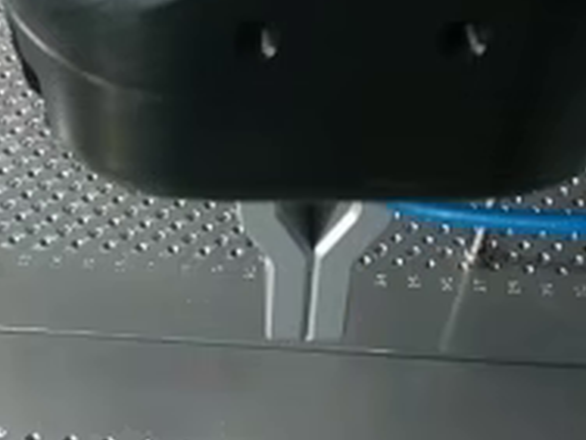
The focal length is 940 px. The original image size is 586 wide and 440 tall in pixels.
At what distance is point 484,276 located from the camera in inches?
23.07

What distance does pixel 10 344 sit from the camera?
20.79 inches

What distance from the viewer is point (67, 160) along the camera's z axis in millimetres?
636

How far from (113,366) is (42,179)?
16.1cm

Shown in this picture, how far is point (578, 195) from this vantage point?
64.0 centimetres

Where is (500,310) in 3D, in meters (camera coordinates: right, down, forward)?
(0.123, 0.054, 0.569)

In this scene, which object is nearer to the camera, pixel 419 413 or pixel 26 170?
pixel 419 413

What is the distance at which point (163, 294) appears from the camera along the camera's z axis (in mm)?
561

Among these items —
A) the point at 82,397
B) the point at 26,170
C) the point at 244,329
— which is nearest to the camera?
the point at 82,397

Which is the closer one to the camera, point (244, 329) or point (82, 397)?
point (82, 397)

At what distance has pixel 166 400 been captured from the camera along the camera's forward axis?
509 millimetres

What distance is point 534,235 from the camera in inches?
24.15

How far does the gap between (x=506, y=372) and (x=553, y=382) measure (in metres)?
0.03

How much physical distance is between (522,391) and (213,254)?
0.653ft

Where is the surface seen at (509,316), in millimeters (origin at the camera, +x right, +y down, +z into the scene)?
(128, 57, 566)

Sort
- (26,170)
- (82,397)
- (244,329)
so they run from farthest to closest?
(26,170), (244,329), (82,397)

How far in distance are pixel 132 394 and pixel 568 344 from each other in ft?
0.82

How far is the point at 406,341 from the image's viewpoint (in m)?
0.55

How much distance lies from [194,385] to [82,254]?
0.395ft

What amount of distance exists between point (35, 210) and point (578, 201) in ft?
1.16

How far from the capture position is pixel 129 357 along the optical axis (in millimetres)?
527

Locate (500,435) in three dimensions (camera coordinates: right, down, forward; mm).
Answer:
(111, 115, 509)
